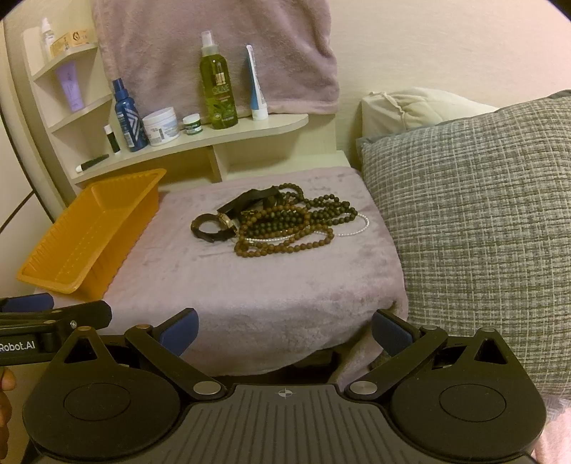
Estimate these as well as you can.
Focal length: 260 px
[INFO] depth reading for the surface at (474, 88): 15.9 inches
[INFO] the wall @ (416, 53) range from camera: 14.8 inches
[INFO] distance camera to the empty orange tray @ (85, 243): 15.5 inches
